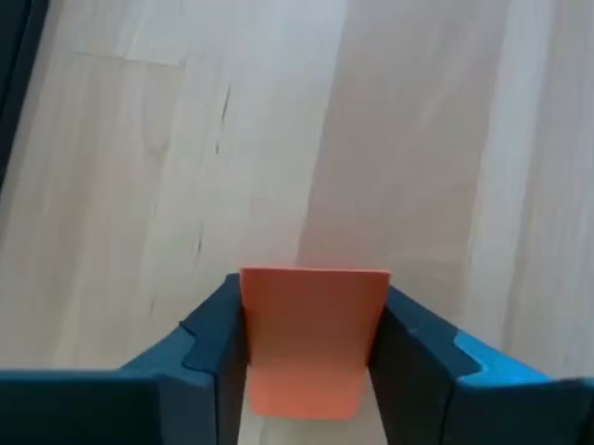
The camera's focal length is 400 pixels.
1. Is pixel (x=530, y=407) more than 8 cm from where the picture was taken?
No
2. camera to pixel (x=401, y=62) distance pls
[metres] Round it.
About 0.13 m
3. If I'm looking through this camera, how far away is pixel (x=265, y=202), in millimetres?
About 125 mm
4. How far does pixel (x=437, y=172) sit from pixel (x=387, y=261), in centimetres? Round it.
About 3 cm
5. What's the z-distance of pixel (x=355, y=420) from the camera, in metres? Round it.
About 0.11 m
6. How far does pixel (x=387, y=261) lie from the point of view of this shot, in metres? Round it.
About 0.12 m
